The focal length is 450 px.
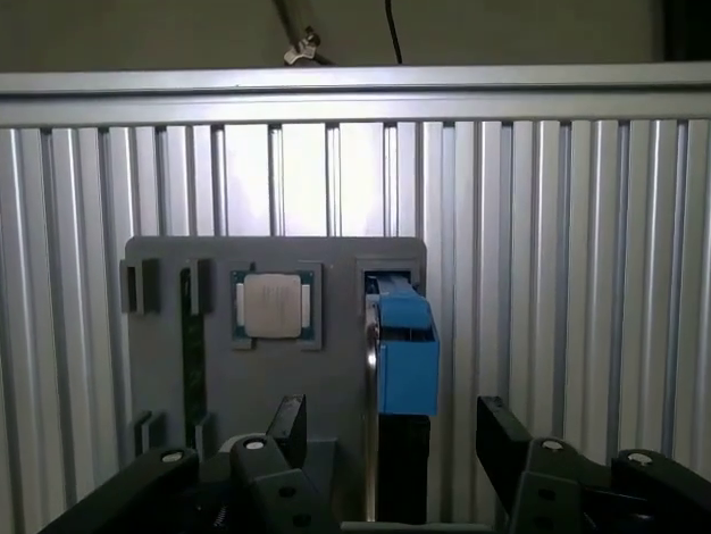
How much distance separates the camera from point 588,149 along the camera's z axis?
0.304 metres

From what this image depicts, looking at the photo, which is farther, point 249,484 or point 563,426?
point 563,426

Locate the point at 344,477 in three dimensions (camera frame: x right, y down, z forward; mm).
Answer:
(-8, 150, 316)

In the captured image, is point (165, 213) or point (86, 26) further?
point (86, 26)

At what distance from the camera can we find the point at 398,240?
0.302 meters

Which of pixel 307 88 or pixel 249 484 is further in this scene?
pixel 307 88

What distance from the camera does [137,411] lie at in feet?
1.029

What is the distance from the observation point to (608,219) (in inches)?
12.10

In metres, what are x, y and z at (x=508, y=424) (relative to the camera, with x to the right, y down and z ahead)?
(0.042, 0.043, 0.123)

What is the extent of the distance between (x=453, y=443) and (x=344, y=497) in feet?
0.285

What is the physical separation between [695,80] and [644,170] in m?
0.065

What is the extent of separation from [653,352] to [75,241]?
0.414 meters

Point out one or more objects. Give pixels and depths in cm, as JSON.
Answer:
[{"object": "disk", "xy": [402, 460], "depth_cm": 16.3}, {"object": "chip", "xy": [274, 305], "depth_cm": 29.0}, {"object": "plate", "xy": [165, 370], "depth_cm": 30.9}]

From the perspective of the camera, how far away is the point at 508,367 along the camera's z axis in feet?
1.035

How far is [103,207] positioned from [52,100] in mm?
79

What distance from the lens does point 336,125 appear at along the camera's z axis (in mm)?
305

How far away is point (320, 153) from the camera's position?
1.000ft

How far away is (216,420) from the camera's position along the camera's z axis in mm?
311
